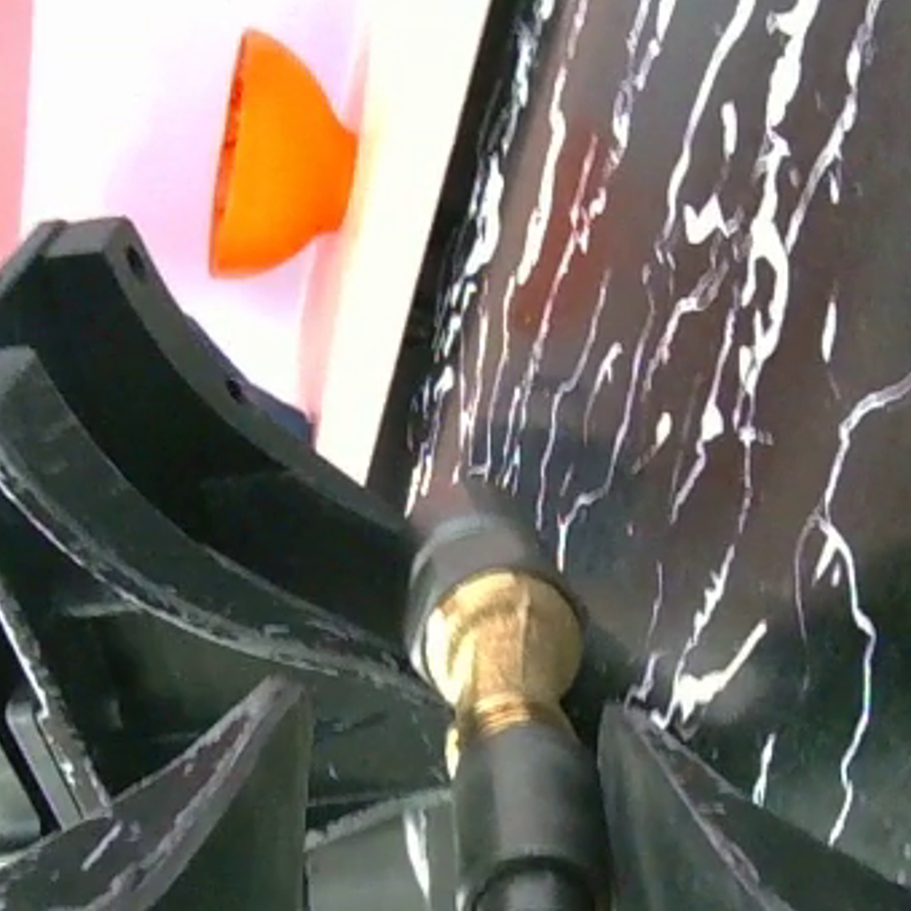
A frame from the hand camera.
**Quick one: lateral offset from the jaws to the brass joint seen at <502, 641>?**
0.9cm right

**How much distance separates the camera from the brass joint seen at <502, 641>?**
16.5cm

